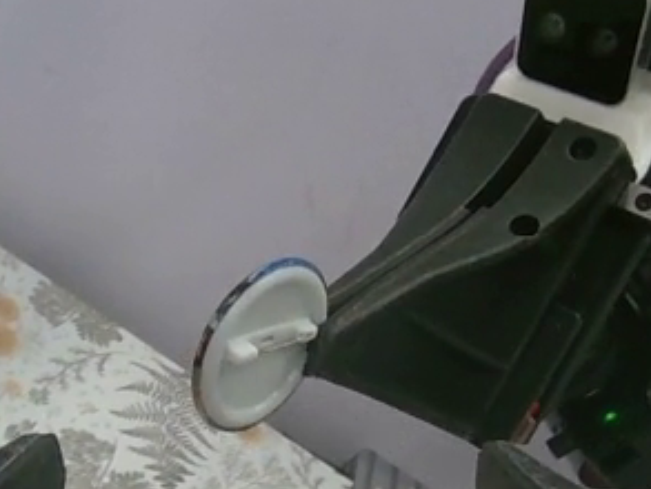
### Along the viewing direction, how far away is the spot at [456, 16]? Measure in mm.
702mm.

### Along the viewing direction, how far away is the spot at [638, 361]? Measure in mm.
365mm.

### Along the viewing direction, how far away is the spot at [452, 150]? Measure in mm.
279mm.

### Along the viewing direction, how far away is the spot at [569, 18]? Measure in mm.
289mm.

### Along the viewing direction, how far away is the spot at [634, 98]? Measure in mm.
291mm.

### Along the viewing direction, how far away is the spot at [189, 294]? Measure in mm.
818mm.

